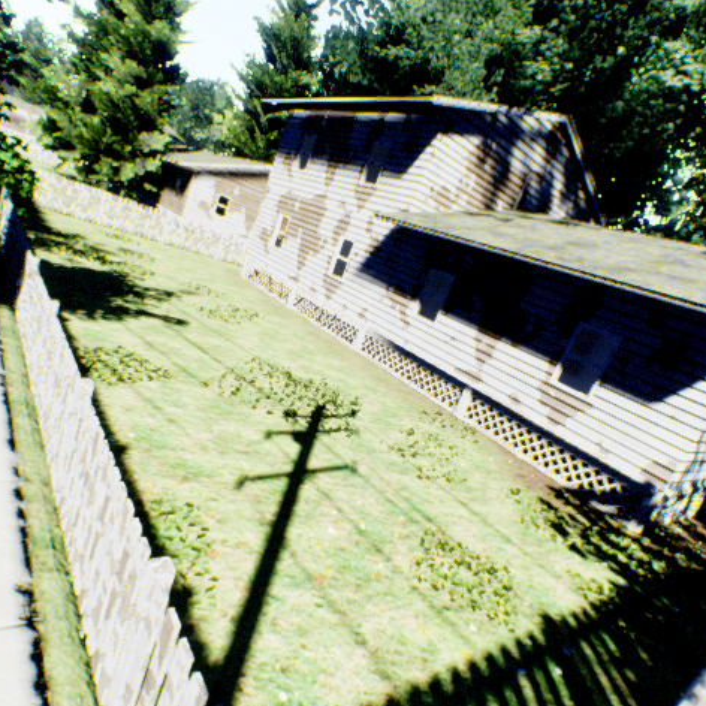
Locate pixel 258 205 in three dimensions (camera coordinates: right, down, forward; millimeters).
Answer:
(-7349, -11221, 37364)

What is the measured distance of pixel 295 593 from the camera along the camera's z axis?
4636mm

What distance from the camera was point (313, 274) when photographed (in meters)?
19.6

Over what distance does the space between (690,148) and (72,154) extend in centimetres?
4791

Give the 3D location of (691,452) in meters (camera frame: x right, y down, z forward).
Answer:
(6.76, 2.01, 9.64)

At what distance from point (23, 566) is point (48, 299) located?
380 centimetres

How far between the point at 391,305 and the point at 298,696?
13266 millimetres

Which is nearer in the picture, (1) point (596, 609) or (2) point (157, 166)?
(1) point (596, 609)

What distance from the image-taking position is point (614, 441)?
10.4 metres

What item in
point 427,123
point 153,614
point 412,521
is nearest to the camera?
point 153,614

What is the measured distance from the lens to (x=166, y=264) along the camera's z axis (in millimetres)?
20224

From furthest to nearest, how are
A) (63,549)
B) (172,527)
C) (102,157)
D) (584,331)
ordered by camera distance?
(102,157)
(584,331)
(172,527)
(63,549)

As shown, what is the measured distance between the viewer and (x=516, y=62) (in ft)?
99.2

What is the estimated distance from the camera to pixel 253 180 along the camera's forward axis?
36.5 meters

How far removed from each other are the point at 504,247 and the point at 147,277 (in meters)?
11.5

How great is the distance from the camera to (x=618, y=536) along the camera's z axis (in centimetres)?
932

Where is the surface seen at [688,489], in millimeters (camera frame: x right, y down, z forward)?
(7239, 2980, 10365)

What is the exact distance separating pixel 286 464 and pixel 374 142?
1433cm

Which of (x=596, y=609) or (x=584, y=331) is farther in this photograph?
(x=584, y=331)

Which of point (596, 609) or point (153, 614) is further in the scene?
point (596, 609)

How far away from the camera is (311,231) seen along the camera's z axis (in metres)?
20.2

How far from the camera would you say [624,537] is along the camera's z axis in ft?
30.9

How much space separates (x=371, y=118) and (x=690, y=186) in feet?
113
